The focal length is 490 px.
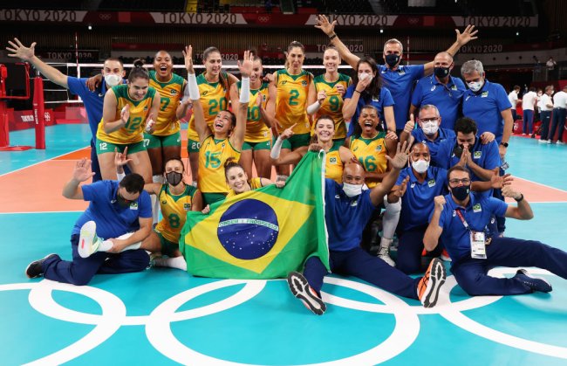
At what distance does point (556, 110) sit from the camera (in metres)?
17.4

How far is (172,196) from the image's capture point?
5531 millimetres

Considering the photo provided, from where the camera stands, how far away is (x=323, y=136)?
5312 millimetres

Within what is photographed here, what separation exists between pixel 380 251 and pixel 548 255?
1.67 meters

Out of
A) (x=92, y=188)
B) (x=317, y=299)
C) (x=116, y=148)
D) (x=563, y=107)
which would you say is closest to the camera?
(x=317, y=299)

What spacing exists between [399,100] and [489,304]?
9.39 feet

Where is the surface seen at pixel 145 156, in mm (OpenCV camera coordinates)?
(-1717, -325, 6125)

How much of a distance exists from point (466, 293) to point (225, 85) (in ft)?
12.7

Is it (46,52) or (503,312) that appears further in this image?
(46,52)

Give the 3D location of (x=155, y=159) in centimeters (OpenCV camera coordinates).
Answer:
(-175, -32, 675)

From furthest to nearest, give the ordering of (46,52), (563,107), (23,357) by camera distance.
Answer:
1. (46,52)
2. (563,107)
3. (23,357)

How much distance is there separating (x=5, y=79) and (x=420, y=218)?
603 inches

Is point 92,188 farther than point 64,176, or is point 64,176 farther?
point 64,176

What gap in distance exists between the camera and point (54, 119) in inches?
1031

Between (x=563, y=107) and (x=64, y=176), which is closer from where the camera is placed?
(x=64, y=176)

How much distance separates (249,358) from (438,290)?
1.75 m

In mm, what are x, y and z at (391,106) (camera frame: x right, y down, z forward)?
(1272, -907, 5824)

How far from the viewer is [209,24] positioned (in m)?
33.3

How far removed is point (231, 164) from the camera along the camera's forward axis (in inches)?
206

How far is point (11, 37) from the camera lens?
3400cm

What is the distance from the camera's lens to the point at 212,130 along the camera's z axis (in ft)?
20.5

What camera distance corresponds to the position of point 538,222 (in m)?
6.94

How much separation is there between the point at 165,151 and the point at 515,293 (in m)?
4.59
